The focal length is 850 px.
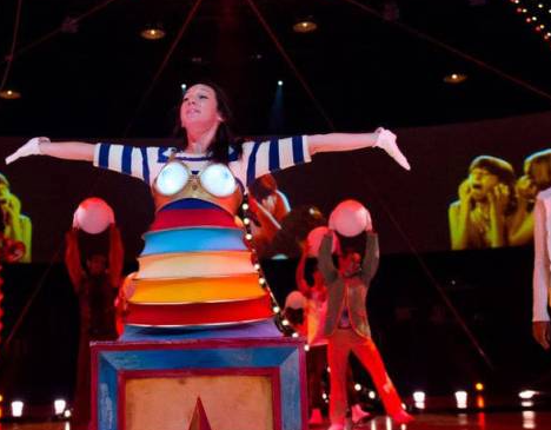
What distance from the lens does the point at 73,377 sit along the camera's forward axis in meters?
12.9

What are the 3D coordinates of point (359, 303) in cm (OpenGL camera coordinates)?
(63, -66, -641)

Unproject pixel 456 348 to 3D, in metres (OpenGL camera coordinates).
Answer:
(2.66, -1.96, -12.73)

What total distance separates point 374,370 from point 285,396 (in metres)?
4.02

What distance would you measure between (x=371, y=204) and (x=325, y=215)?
69 centimetres

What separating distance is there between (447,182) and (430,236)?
2.61 ft

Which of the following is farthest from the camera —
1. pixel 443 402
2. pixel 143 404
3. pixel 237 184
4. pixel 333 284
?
pixel 443 402

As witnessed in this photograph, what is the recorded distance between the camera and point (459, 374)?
1248cm

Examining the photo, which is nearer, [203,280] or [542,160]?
[203,280]

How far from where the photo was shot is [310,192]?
39.7 ft

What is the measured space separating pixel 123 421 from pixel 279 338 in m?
0.53

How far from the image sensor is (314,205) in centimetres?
1200

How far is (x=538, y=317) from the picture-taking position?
12.1ft

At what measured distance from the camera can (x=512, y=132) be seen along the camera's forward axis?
1176 centimetres

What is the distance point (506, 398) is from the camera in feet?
35.5

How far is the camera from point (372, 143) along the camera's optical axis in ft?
10.1

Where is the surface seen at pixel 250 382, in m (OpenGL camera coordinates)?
(-0.08, -0.50, -2.54)

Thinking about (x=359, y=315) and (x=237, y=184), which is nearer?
(x=237, y=184)

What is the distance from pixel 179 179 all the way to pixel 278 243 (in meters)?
9.41

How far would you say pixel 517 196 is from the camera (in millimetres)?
11721

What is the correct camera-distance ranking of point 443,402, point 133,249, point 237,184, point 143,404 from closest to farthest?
point 143,404, point 237,184, point 443,402, point 133,249

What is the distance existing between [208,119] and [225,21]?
8459 mm

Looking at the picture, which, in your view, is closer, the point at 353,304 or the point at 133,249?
the point at 353,304
